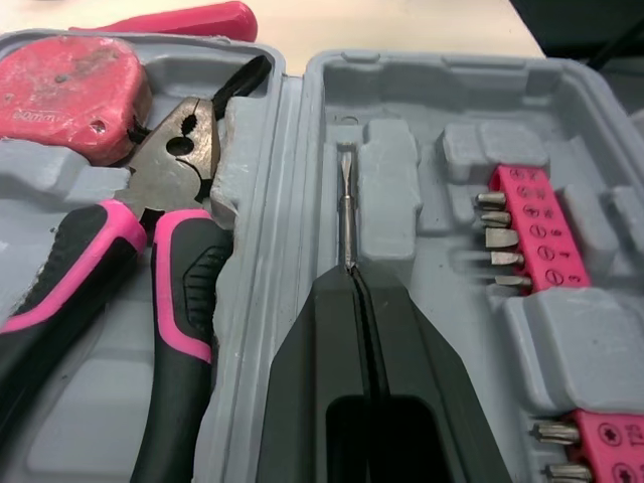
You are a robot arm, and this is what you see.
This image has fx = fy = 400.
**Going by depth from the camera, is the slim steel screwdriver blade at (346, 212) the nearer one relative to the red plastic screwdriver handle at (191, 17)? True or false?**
true

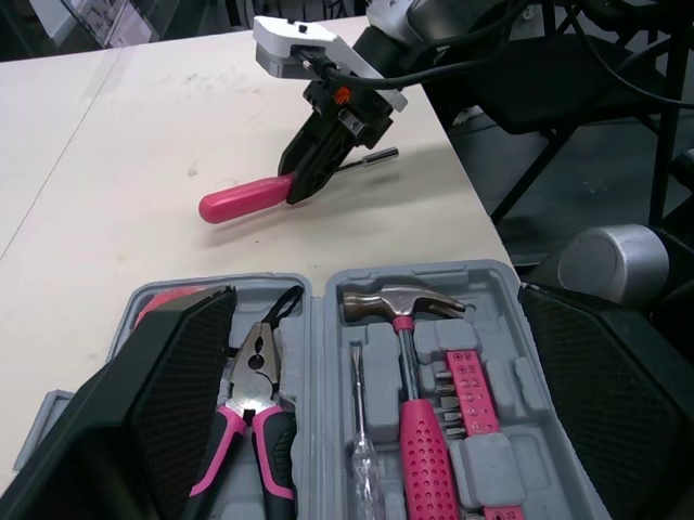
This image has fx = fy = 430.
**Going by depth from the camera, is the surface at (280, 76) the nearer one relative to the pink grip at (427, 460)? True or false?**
false

